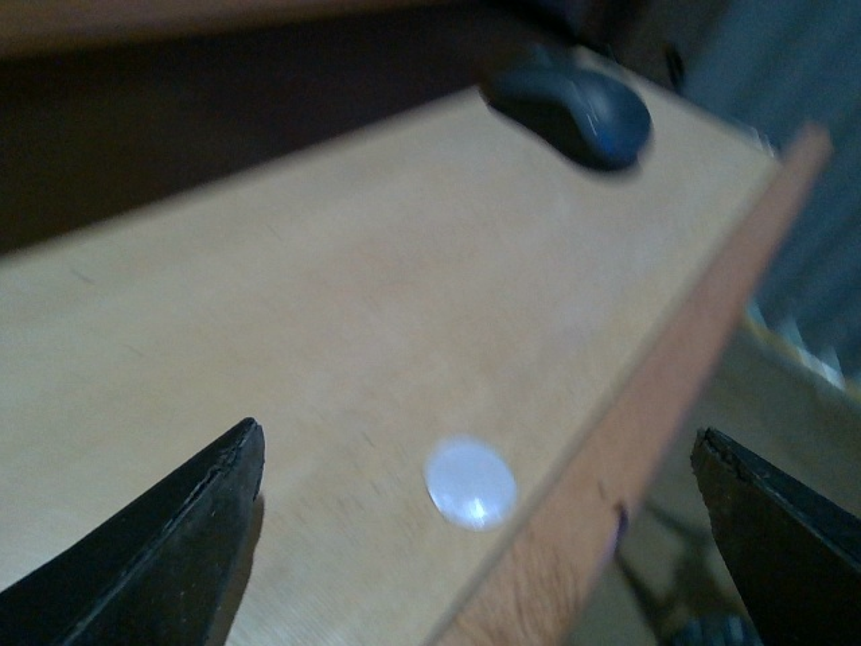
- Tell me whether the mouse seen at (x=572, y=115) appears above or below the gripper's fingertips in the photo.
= above
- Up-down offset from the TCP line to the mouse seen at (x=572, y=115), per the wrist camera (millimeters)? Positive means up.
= 26
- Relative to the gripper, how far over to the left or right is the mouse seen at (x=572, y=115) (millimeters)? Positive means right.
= 69
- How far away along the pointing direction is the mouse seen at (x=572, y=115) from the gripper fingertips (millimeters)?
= 231
